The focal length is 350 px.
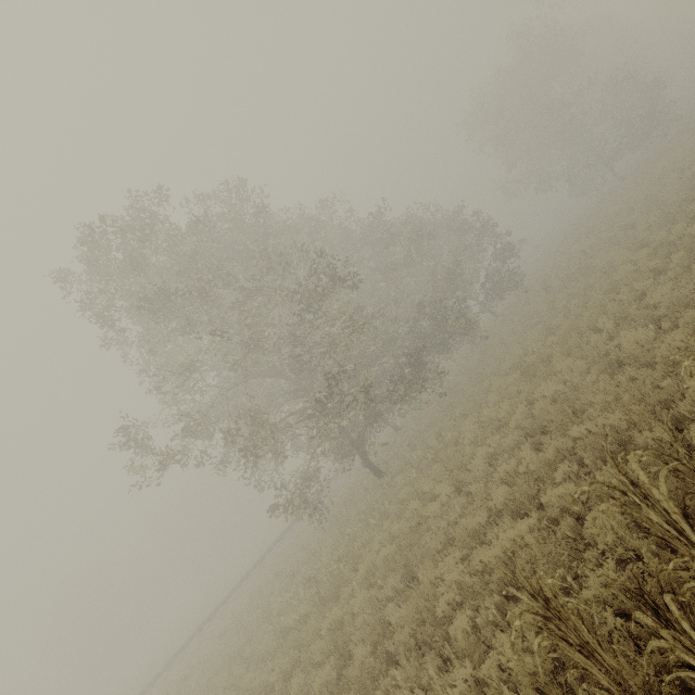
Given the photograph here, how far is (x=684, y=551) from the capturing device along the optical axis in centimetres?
353

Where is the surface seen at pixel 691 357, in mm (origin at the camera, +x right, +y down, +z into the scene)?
(4111, 123, 4156)

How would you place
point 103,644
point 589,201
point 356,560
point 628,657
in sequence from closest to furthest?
point 628,657 < point 356,560 < point 589,201 < point 103,644

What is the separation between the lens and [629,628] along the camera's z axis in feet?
13.2

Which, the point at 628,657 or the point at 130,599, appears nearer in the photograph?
the point at 628,657

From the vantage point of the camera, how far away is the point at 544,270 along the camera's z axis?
30234 millimetres

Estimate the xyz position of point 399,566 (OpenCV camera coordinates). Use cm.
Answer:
(133, 563, 894)

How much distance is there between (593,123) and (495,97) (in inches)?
370

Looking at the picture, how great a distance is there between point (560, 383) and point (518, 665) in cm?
701

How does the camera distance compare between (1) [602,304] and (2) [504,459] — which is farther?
(1) [602,304]

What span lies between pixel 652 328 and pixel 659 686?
7.38 m

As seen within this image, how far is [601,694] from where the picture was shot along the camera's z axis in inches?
127

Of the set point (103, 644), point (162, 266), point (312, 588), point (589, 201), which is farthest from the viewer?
point (103, 644)

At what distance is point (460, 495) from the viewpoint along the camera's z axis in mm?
9656

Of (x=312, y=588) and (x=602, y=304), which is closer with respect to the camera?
(x=602, y=304)

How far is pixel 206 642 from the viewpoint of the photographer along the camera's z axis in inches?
802

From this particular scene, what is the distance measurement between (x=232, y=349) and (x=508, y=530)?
11.9 m

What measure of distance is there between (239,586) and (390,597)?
2250 cm

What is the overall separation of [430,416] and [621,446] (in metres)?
13.9

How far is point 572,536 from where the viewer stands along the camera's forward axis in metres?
5.39

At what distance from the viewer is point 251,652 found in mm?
13047

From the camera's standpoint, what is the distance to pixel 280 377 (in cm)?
1825
